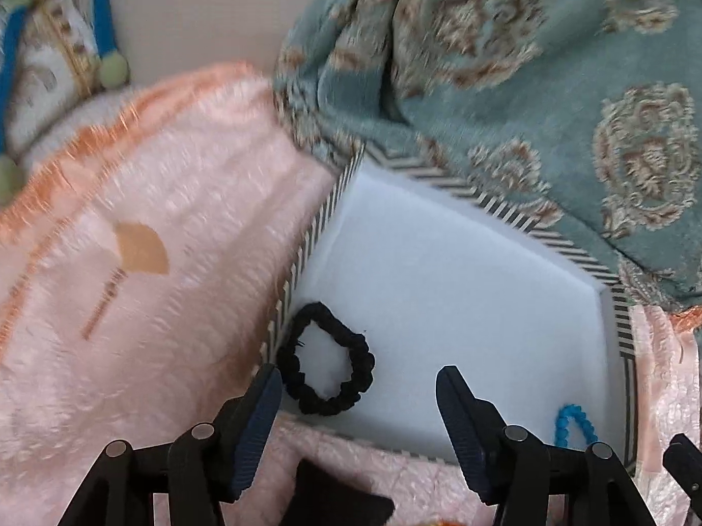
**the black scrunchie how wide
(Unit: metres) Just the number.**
0.056

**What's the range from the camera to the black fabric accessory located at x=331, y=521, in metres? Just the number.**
0.125

